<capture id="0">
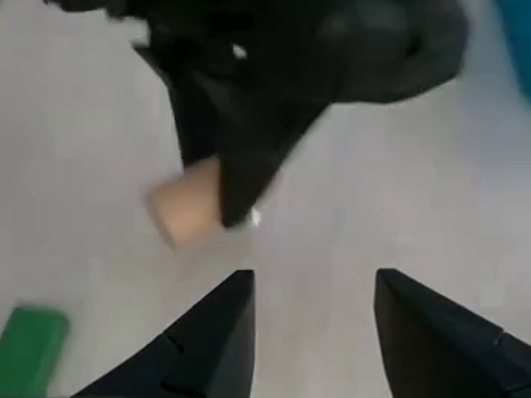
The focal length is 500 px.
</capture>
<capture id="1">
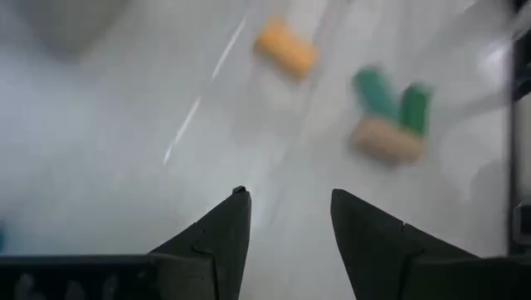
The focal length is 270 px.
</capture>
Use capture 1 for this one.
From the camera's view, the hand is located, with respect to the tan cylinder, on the left.
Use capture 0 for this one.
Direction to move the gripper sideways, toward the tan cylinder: left.
